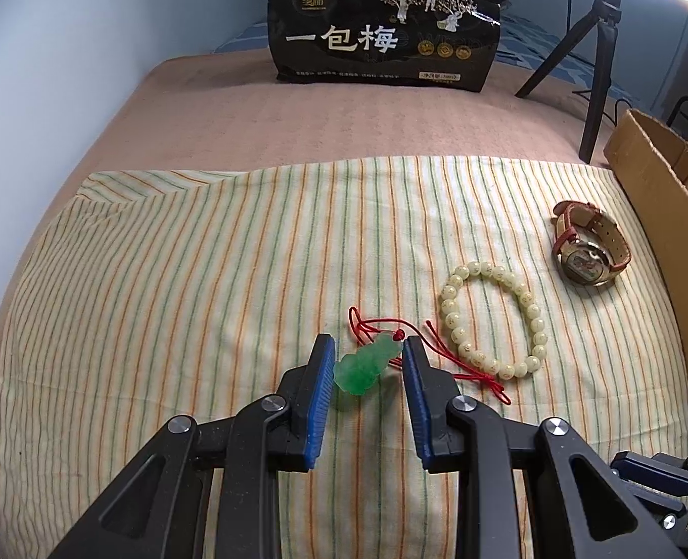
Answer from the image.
Question: What distance is there between the brown strap at (565, 238) and pixel (361, 144)? Tell me briefly.
Answer: About 0.15 m apart.

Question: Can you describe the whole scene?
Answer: A striped cloth is spread over a pinkish-tan surface, with a green pendant on a red cord, a pale beaded bracelet and a watch with a reddish-brown strap lying on it. Black gripper jaws with blue inner edges reach in from the bottom around the pendant. A black bag with Chinese lettering and black tripod-like legs stand at the back, and a cardboard box is at the right edge.

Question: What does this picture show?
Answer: It shows a black gripper with its jaws on either side of a green pendant, with a beaded bracelet and a watch nearby on a striped cloth.

Question: I'm checking: the brown strap at (565, 238) further than 0.2 m from the camera? (yes/no)
Answer: No

Question: Which is closer to where the photo was taken from, the black snack bag at (382, 22) or the striped cloth at (188, 275)? Answer in a sentence.
Answer: The striped cloth is in front.

Question: Which one's further back, pixel (220, 252) or the green jade pendant at (365, 365)? Answer in a sentence.
Answer: Pixel (220, 252) sits farther back.

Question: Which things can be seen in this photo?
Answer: A green pendant on a red cord, a pale beaded bracelet, a wristwatch, a striped cloth, a black bag, black tripod-like legs, part of a cardboard box and black gripper jaws are in view.

